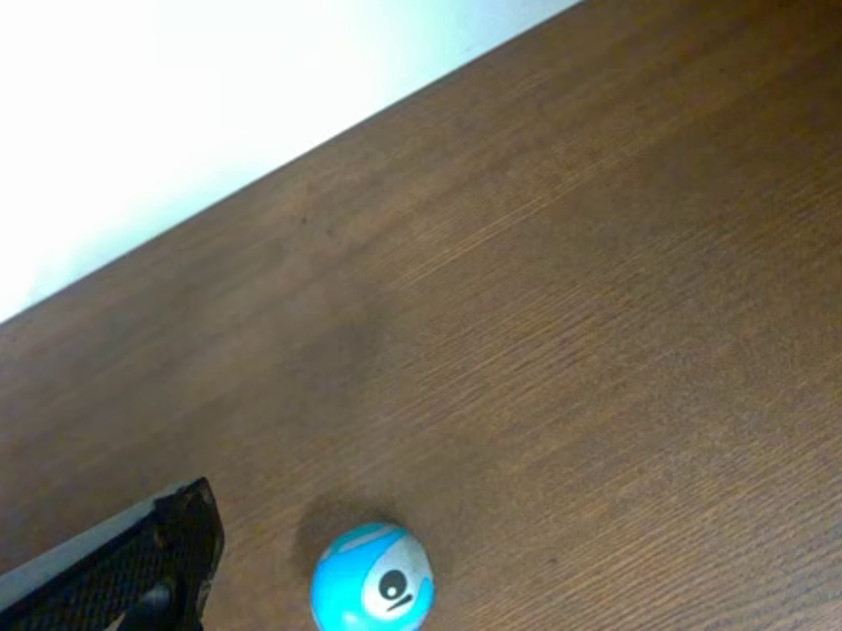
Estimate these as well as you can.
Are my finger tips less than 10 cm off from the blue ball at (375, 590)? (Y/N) N
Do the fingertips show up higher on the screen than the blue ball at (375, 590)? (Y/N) Y
